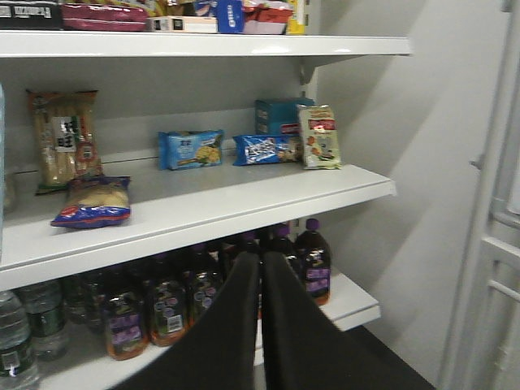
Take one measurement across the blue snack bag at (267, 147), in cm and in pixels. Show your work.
Actual size ≈ 7.0 cm
Opposite edges: (267, 135), (267, 163)
Apparent size = 163 - 135 = 28 px
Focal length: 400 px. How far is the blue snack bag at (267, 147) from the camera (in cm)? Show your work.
Depth = focal length × actual size / apparent size = 400 × 7.0 / 28 = 100.0 cm
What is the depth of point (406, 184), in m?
1.094
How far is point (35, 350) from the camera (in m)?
0.753
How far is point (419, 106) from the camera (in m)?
1.019
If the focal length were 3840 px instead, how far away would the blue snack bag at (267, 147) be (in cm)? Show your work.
Depth = focal length × actual size / apparent size = 3840 × 7.0 / 28 = 960.0 cm
